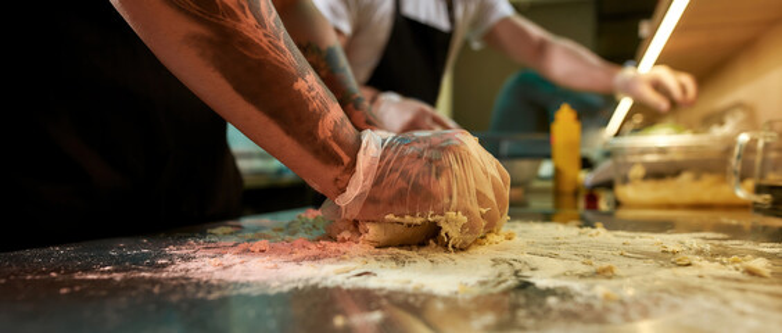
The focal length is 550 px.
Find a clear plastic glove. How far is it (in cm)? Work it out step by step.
Pixel: (427, 185)
Endpoints: (351, 178), (508, 190)
Span in pixels = sqrt((508 - 351)^2 + (190 - 178)^2) = 157 px
Real span: about 12.3 cm
Distance from the camera = focal length * real span / span in pixels = 550 * 12.3 / 157 = 43.1 cm
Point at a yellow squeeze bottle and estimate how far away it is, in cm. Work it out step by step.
Pixel: (566, 149)
Endpoints: (565, 103), (566, 192)
Span in pixels = sqrt((566 - 565)^2 + (192 - 103)^2) = 89 px
Real span: about 19.2 cm
Distance from the camera = focal length * real span / span in pixels = 550 * 19.2 / 89 = 118.7 cm
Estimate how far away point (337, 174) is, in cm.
41.9
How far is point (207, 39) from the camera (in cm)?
35.1
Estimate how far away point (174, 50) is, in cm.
35.1
